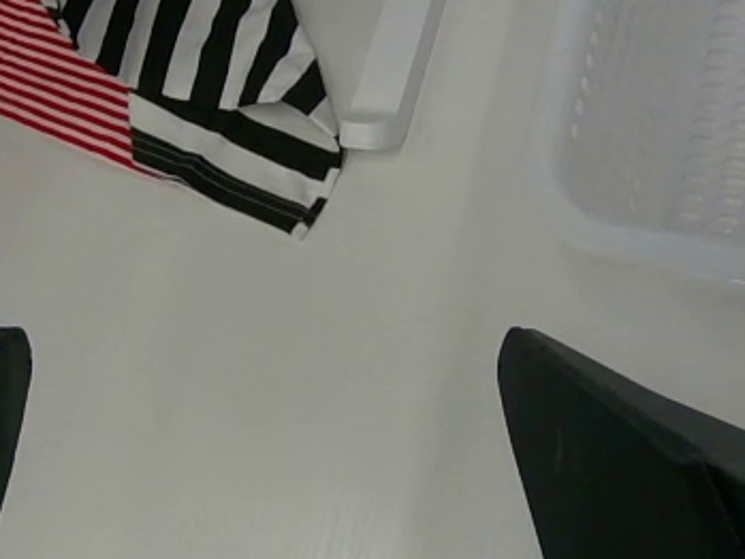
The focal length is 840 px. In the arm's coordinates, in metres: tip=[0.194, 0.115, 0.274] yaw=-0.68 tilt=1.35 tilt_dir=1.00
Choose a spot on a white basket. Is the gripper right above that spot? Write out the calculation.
White basket: at (743, 105)
Where the gripper would land: (534, 521)
Error right in the image ~ 0.122 m
Error up in the image ~ 0.180 m
Image right, in the arm's axes = (cos(yaw), sin(yaw)) = (cos(-0.68), sin(-0.68)) = (0.778, -0.629)
Image up, in the arm's axes = (-sin(yaw), cos(yaw)) = (0.629, 0.778)
Move = error right * image right + error up * image up = 0.122 * (0.778, -0.629) + 0.180 * (0.629, 0.778) = (0.208, 0.063) m
New position = tip + move = (0.194, 0.115) + (0.208, 0.063) = (0.402, 0.178) m
Length of the move = sqrt(0.208**2 + 0.063**2) = 0.217 m
Lined up (within 0.02 m)? 0.217 >= 0.02, so no
